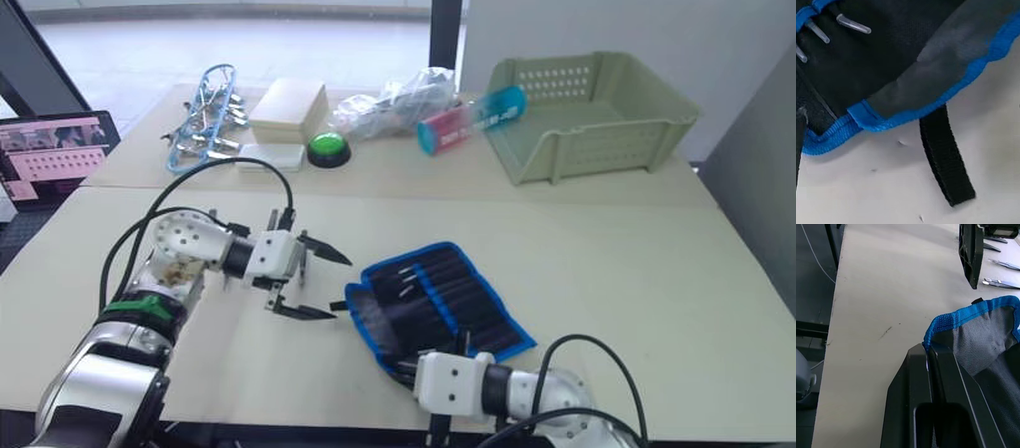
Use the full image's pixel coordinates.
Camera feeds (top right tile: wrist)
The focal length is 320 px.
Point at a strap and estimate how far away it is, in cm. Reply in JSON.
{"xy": [948, 158], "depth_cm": 12.5}
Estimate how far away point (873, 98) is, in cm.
14.0
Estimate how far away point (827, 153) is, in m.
0.14
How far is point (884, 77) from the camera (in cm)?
15.1
